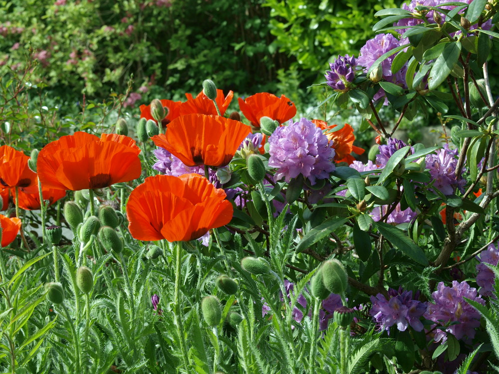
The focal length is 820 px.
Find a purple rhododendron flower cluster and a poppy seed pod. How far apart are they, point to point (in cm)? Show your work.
Purple rhododendron flower cluster: at (300, 152), depth: about 121.0 cm
Poppy seed pod: at (335, 276), depth: about 94.1 cm
Gap in the image plane: about 15.6 cm
Depth gap = 121.0 - 94.1 = 26.9 cm
Total distance = sqrt(gap in the image plane^2 + depth gap^2) = sqrt(15.6^2 + 26.9^2) = 31.1 cm
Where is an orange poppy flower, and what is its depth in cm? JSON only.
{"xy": [176, 208], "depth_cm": 103.9}
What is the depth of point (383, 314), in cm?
128.9
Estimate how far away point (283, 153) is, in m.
1.22
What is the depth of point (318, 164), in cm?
122.8
